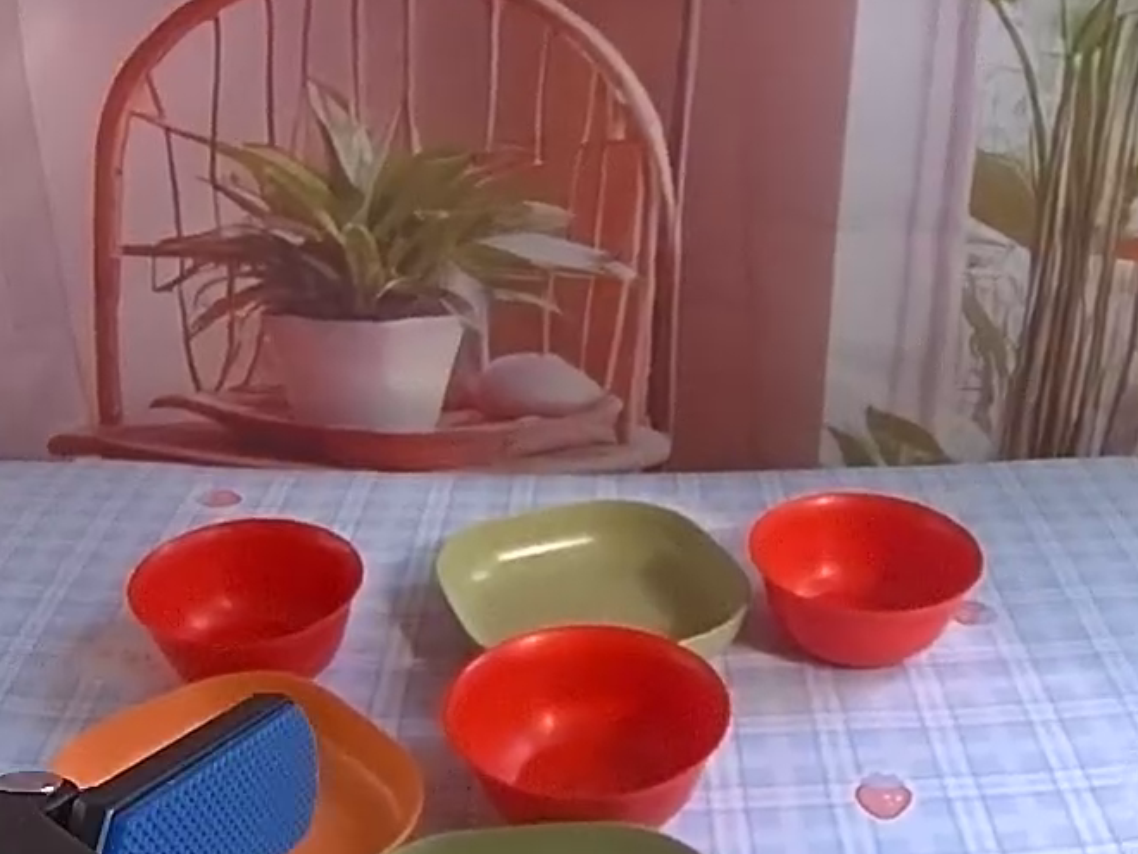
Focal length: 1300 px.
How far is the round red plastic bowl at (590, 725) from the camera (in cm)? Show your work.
Physical span ~ 12.2 cm
Edge pixels: (440, 720), (730, 727)
Apparent span = sqrt((730 - 440)**2 + (727 - 720)**2) = 290 px
Depth = focal length * physical span / apparent span = 1300 * 12.2 / 290 = 54.7 cm
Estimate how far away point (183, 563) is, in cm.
61.5
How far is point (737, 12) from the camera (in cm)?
82.9
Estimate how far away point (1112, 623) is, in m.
0.676
